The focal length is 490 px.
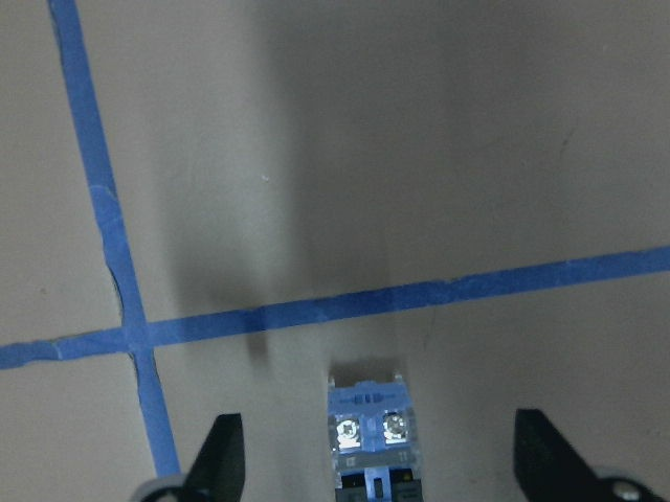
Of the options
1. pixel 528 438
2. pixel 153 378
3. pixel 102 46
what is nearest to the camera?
pixel 528 438

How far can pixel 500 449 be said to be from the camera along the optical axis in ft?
0.45

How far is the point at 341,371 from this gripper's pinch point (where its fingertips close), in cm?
3.6

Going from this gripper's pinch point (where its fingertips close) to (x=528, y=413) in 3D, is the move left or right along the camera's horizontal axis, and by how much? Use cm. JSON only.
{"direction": "right", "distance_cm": 4.0}

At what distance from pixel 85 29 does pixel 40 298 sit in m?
0.10

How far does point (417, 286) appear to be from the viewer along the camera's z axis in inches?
7.39

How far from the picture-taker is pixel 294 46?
6.73 inches

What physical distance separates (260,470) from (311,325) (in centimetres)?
6.7

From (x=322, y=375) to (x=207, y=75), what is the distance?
121 mm

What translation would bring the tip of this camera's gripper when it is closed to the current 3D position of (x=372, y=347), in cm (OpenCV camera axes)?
(0.1, -2.0, 3.2)

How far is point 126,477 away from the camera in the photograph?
0.20 meters

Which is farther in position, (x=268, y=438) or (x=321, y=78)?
(x=268, y=438)

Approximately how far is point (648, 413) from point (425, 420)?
9.2 cm

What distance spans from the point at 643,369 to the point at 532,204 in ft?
0.28

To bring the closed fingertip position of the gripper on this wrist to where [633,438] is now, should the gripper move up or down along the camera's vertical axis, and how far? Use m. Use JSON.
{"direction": "down", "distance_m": 0.020}

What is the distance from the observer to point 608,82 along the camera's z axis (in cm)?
17.6

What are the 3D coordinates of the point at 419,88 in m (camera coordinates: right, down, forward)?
(0.029, -0.059, 0.175)

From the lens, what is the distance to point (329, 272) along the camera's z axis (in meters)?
0.19

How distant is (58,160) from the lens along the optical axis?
17.6 centimetres

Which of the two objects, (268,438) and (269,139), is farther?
(268,438)

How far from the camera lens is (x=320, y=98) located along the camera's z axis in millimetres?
174

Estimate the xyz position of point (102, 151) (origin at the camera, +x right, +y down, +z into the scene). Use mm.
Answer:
(-85, -37, 176)

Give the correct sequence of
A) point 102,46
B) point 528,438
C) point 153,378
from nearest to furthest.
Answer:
point 528,438 < point 102,46 < point 153,378

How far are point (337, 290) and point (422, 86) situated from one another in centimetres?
8.1

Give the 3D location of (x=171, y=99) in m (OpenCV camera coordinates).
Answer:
(-0.059, -0.055, 0.173)

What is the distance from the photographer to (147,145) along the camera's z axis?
0.578 feet
